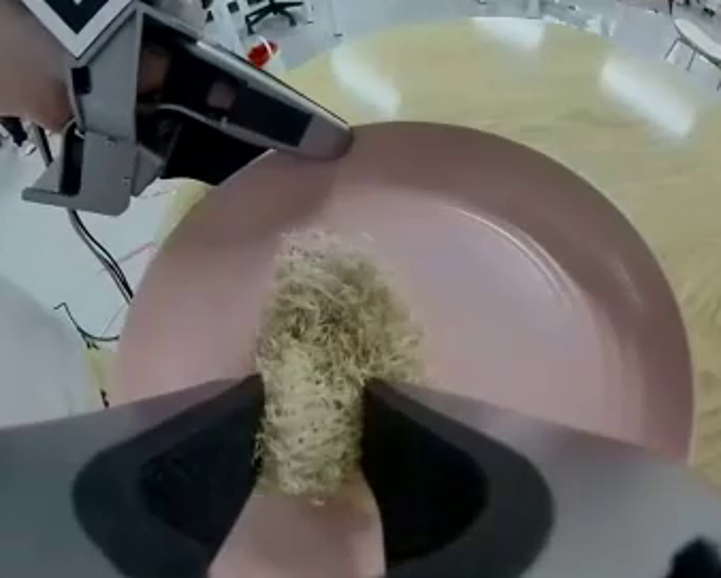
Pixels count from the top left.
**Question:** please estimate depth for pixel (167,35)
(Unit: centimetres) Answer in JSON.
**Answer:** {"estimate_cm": 8.9}

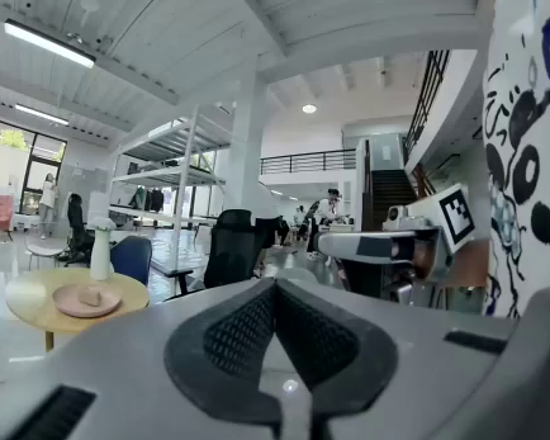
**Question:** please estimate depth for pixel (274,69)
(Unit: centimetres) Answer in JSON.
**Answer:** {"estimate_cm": 165.1}

